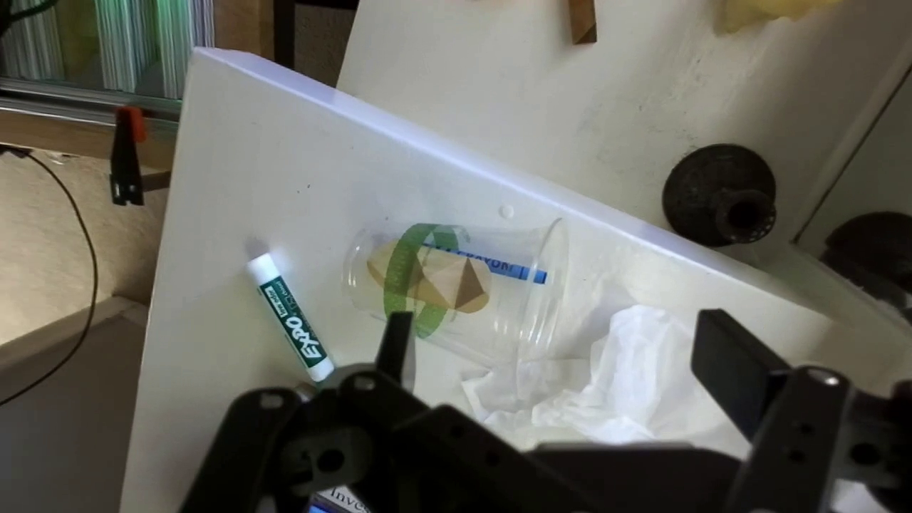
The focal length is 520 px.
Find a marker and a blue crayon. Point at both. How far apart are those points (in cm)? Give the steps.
Marker: at (261, 266), depth ≈ 34.0 cm
Blue crayon: at (501, 268), depth ≈ 30.7 cm
Gap across the image ≈ 15.4 cm
Depth gap = 34.0 - 30.7 = 3.3 cm
Total distance = √(gap across the image² + depth gap²) = √(15.4² + 3.3²) = 15.7 cm
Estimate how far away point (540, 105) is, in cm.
49.1
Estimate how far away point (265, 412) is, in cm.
10.2
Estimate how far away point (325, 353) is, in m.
0.360
